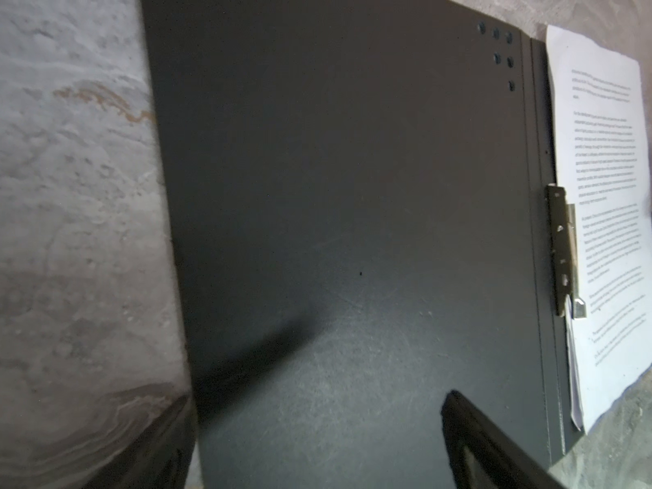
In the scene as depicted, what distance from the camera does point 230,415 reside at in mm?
100

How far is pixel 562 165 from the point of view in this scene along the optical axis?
9.18 inches

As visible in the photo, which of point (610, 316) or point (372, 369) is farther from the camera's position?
point (610, 316)

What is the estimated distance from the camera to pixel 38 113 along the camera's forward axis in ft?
0.260

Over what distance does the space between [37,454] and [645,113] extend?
581 millimetres

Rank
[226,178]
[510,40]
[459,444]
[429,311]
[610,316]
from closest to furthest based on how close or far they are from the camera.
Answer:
[459,444] < [226,178] < [429,311] < [510,40] < [610,316]

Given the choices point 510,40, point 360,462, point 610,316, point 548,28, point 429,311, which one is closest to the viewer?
point 360,462

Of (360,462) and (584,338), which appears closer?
(360,462)

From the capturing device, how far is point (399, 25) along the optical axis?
15.1cm

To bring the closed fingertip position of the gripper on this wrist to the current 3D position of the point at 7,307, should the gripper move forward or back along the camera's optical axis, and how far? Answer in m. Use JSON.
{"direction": "back", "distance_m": 0.019}

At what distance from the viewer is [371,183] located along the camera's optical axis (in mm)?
136

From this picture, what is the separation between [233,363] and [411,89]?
15.5cm

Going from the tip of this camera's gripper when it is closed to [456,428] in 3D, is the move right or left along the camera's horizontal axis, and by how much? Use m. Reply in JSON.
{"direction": "right", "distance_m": 0.043}

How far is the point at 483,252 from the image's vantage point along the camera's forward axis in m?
0.178

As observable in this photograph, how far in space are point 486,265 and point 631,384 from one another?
10.96 inches

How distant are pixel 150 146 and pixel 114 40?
0.106 feet

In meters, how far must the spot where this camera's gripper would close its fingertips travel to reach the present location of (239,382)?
0.032

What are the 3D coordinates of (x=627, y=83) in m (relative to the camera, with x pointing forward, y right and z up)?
(0.319, 0.336, 0.167)

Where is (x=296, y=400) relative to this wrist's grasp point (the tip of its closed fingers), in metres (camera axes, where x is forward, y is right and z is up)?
(0.021, -0.010, -0.008)

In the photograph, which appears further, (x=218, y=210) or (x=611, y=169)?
(x=611, y=169)

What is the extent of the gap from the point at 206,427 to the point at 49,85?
11.4 centimetres

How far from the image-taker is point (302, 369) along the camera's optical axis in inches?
4.55

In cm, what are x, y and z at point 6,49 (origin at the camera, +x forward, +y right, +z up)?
(7.7, -9.0, 5.2)

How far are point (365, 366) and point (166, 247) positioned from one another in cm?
10.0

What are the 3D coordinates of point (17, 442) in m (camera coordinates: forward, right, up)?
(0.073, -0.087, -0.052)

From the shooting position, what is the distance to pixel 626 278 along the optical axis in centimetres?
29.6

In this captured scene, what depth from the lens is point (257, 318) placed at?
0.349 feet
